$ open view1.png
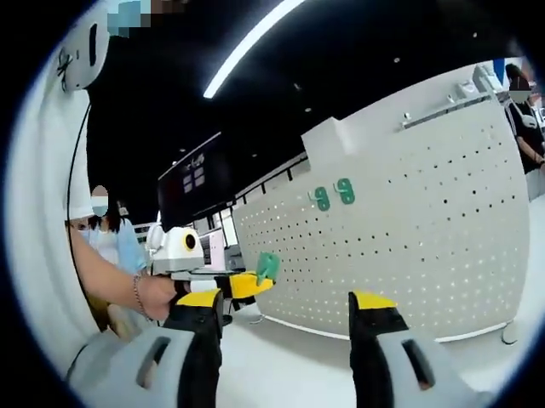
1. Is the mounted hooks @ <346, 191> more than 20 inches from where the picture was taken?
nope
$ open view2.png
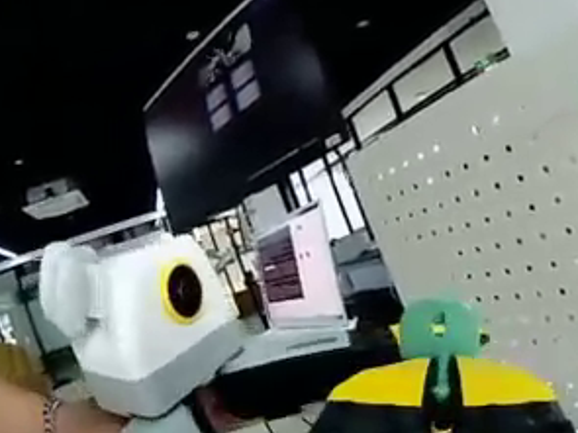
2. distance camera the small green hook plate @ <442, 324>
approx. 4.8 inches
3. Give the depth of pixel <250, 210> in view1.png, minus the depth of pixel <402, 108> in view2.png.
-155.7 inches
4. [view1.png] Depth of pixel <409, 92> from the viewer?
approx. 69.2 inches
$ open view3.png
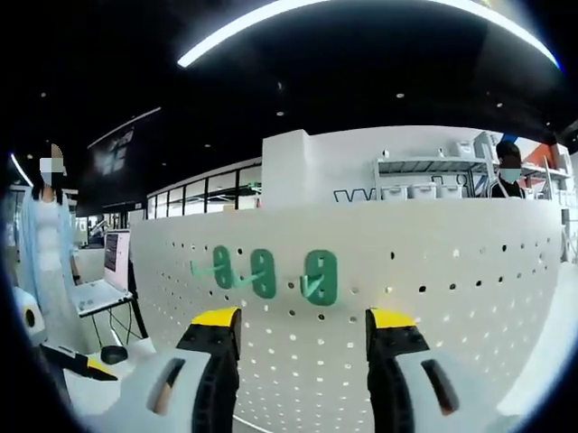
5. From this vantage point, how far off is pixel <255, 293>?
approx. 6.5 inches
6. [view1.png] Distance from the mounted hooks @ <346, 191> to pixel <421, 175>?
approx. 5.1 inches
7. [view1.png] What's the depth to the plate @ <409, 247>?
approx. 8.6 inches
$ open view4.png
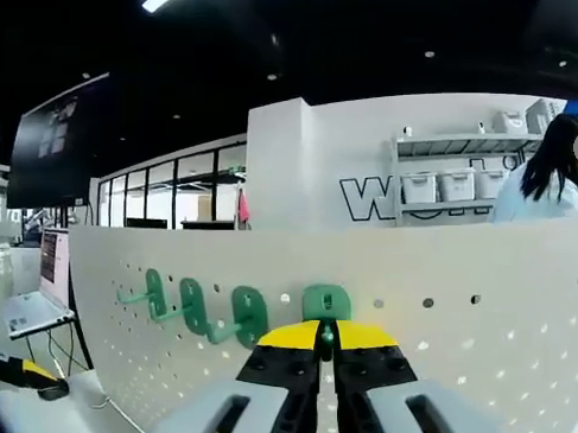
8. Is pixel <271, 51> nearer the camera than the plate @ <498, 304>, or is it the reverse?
the plate @ <498, 304>
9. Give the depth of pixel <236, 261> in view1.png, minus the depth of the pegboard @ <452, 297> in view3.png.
121.0 inches
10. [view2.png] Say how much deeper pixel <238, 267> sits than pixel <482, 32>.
approx. 62.2 inches
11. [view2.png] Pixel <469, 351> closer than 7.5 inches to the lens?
yep
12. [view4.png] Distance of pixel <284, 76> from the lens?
approx. 98.0 inches
